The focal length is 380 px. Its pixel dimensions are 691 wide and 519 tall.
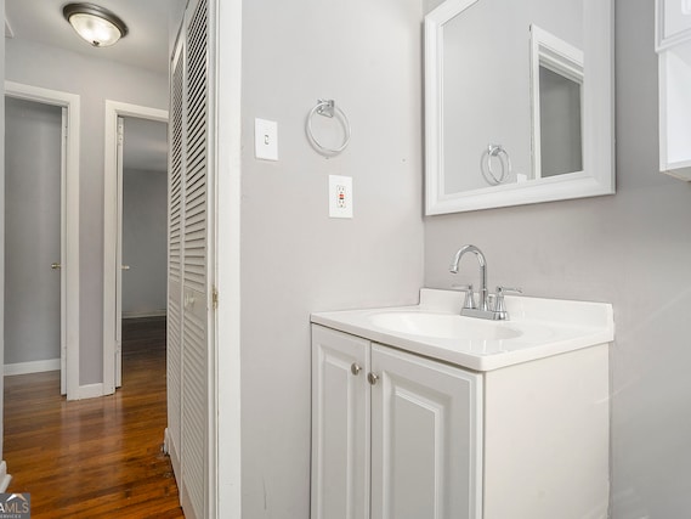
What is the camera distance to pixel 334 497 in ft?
3.60

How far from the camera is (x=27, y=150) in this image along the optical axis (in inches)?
122

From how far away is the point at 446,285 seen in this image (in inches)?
56.0

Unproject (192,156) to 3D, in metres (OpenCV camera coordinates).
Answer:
(-0.58, -0.39, 1.42)

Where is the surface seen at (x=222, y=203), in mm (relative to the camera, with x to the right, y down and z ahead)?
(-352, -160, 1079)

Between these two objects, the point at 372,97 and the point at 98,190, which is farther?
the point at 98,190

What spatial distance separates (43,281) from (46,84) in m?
1.62

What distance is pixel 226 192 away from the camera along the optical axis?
3.56 feet

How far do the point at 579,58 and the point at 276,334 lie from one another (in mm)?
1164

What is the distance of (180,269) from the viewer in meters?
1.61

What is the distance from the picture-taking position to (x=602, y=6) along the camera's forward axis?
0.98 meters

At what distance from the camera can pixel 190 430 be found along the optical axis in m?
1.40

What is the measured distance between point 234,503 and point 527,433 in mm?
837

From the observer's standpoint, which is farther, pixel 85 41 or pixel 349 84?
pixel 85 41

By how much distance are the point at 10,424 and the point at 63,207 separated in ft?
4.87

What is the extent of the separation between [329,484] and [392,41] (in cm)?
153

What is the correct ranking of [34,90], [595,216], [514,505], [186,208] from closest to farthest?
1. [514,505]
2. [595,216]
3. [186,208]
4. [34,90]

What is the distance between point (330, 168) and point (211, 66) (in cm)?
46

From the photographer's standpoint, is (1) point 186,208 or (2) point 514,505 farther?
(1) point 186,208

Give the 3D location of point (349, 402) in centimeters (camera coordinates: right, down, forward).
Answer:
(1, 39, 104)

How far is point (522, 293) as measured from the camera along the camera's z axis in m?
1.18

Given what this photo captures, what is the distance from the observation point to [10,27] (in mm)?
2482

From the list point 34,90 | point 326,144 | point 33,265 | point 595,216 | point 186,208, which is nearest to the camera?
point 595,216
